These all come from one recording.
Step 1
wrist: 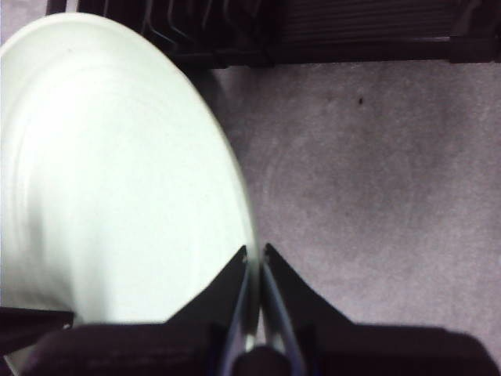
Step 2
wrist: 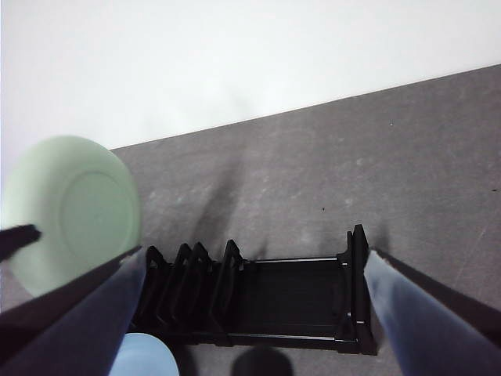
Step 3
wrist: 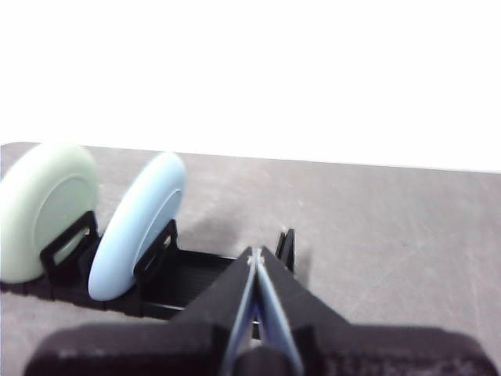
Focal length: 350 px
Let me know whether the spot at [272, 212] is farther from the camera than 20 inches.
Yes.

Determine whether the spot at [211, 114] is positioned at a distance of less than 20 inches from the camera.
No.

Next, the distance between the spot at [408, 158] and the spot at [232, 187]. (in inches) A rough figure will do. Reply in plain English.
I'd say 16 inches.

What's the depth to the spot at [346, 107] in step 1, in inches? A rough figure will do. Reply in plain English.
11 inches from the camera.

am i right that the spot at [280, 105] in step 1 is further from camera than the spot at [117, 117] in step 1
Yes.

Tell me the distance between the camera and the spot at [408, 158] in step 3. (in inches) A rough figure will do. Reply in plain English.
Depth: 31 inches.

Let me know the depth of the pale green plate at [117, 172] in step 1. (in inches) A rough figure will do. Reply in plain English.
7 inches, roughly.

